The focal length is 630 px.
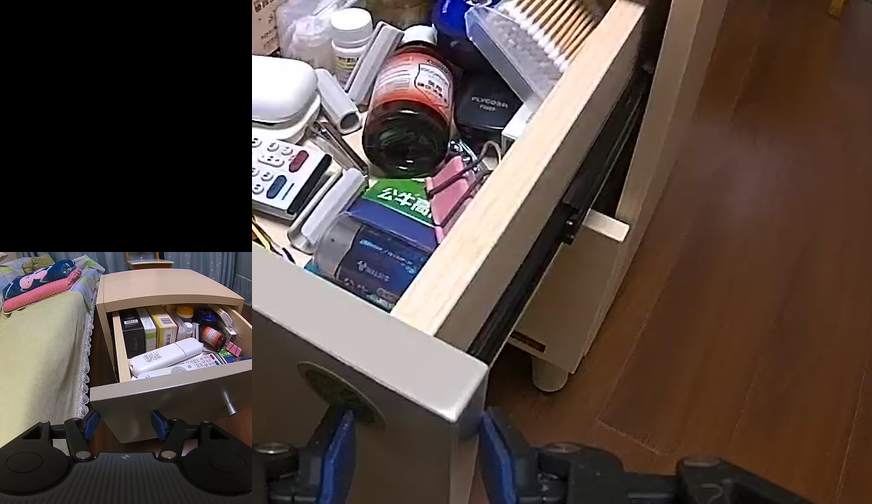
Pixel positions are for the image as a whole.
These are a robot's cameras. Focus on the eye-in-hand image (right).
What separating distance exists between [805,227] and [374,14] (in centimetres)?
71.7

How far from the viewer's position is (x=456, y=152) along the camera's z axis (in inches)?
13.05

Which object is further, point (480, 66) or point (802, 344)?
point (802, 344)

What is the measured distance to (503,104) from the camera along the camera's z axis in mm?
336

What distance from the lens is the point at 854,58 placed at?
1.239m

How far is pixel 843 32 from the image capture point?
1.311 meters

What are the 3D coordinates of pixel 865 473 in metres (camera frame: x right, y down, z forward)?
(0.369, 0.249, 0.668)

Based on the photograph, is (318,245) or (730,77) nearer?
(318,245)

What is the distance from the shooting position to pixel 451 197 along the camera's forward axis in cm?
31.1

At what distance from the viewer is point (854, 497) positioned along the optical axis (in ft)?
2.119

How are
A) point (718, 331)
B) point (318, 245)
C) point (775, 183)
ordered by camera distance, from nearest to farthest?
1. point (318, 245)
2. point (718, 331)
3. point (775, 183)

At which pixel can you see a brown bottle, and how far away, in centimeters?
(410,113), 30.2 centimeters

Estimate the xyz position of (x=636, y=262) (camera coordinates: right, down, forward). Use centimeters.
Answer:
(9.4, 1.4, 81.1)

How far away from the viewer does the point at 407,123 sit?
30.4cm

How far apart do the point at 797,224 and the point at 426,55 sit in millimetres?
703

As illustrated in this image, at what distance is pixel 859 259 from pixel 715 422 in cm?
36.9

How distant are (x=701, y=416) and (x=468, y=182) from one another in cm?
47.4

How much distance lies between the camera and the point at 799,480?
2.144 ft
